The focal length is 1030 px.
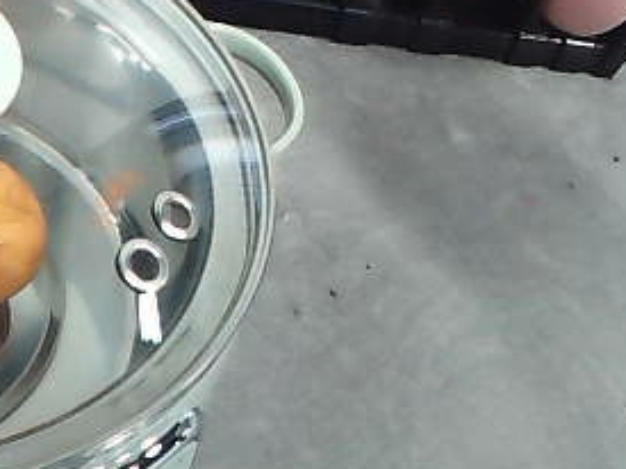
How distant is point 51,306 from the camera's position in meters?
0.391

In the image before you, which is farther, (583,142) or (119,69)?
(583,142)

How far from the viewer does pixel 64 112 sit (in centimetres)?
40.7

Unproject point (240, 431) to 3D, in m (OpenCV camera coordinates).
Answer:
(-0.031, 0.085, 0.446)

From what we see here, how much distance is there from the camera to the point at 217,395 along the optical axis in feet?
1.485

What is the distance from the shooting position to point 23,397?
36.9 centimetres

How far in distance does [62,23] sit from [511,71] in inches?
14.47

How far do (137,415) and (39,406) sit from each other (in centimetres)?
10.3

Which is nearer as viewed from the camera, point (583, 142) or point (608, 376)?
point (608, 376)

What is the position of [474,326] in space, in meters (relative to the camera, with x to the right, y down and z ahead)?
(0.082, 0.047, 0.530)

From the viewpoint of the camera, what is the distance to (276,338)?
1.581ft

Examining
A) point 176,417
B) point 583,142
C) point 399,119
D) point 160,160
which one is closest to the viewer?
point 176,417

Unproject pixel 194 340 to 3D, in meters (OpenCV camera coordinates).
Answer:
(-0.034, 0.030, 0.296)

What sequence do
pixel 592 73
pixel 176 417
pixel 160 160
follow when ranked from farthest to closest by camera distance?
pixel 592 73 → pixel 160 160 → pixel 176 417

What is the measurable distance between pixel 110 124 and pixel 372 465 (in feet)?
0.620

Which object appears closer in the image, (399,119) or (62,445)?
(62,445)

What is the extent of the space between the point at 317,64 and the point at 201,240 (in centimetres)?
30.9

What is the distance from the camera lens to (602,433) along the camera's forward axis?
51.7 cm

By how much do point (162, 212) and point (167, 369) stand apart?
0.145 feet

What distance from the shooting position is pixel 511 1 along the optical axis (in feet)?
2.241

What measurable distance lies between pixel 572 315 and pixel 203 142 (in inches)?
11.04

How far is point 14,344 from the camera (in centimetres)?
38.3

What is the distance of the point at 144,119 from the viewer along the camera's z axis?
1.253ft
